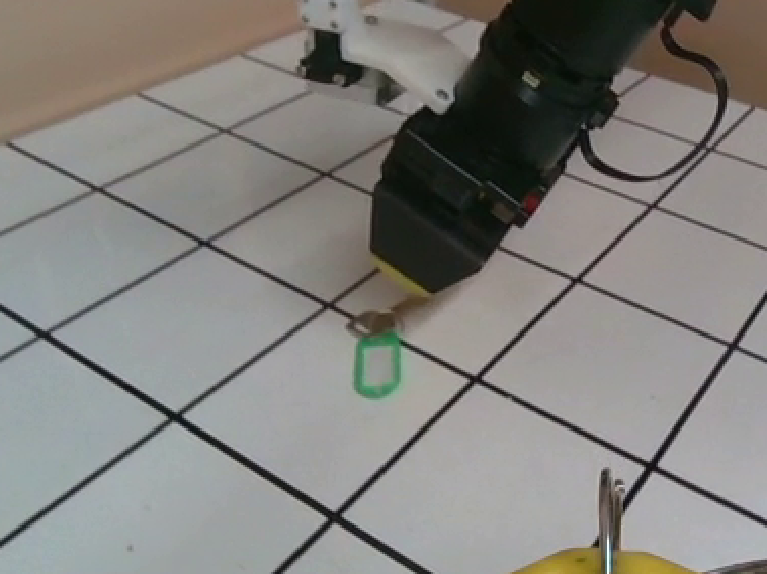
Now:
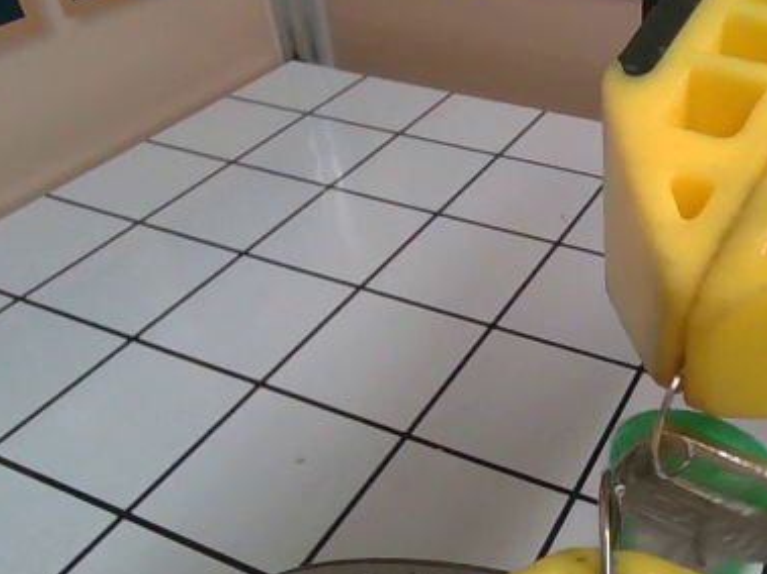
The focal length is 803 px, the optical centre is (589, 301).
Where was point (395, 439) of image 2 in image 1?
[463, 382]
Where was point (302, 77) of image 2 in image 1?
[402, 13]
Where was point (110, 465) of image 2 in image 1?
[168, 365]
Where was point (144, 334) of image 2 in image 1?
[217, 240]
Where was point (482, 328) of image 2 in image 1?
[566, 281]
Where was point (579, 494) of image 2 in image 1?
[656, 466]
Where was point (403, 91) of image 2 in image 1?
hidden
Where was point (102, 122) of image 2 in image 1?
[200, 30]
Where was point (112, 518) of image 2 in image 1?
[162, 419]
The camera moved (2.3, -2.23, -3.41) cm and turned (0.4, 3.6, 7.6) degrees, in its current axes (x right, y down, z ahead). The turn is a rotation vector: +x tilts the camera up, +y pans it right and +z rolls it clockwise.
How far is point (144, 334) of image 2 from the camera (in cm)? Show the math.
Same point in image 1: (217, 240)
Lens distortion: small
Without the rotation = (217, 240) rotated by (-0.4, -3.6, -7.6) degrees = (149, 298)
Shift in y = 298 - 334 = -36 px
Pixels from centre = 298 - 301 = -3 px
Depth = (focal length * move down - pixels from centre * move ahead) / shift = (803 * (-2.23) - (-3) * (-3.41)) / (-36) = (-1790.69 - 10.23) / (-36) = -1800.92 / (-36) = 50.0 cm
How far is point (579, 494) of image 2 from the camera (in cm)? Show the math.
Same point in image 1: (656, 466)
Lens distortion: small
Without the rotation = (656, 466) rotated by (-0.4, -3.6, -7.6) degrees = (627, 464)
Shift in x = 627 - 579 = 48 px
Pixels from centre = 627 - 589 = 38 px
Depth = (focal length * move right - pixels from centre * move ahead) / shift = (803 * 2.3 - 38 * (-3.41)) / 48 = (1846.9 - (-129.58)) / 48 = 1976.48 / 48 = 41.2 cm
